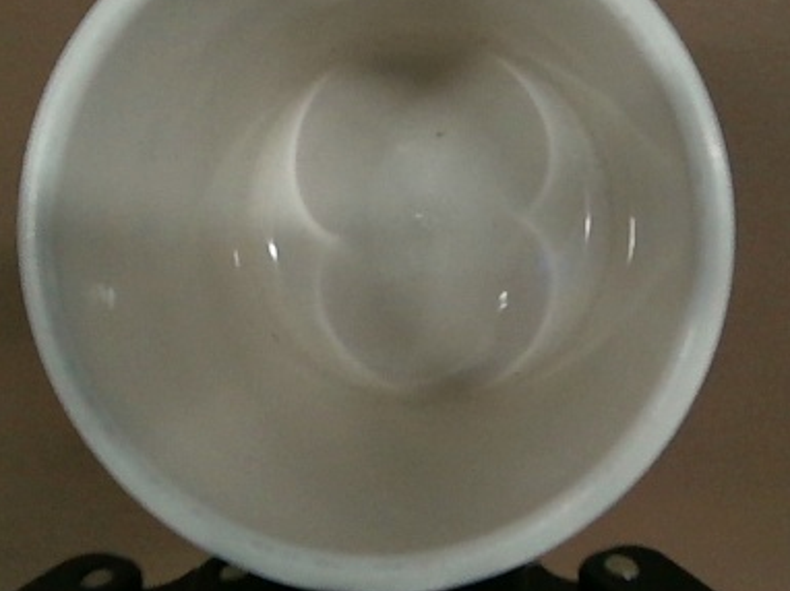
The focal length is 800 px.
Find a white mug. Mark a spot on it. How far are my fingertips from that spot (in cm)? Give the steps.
Where the fingertips would meet: at (380, 499), depth: about 16.4 cm
White mug: at (375, 203), depth: about 18.2 cm
Ahead = object depth - fingertip depth = 18.2 - 16.4 = 1.8 cm
Right of the fingertips: about -0.2 cm
Down from the fingertips: about -6.1 cm
Distance = sqrt(ahead^2 + right^2 + down^2) = sqrt(1.8^2 + (-0.2)^2 + (-6.1)^2) = 6.4 cm
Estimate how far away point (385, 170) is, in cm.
18.2
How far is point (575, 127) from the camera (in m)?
0.168
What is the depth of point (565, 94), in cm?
16.3
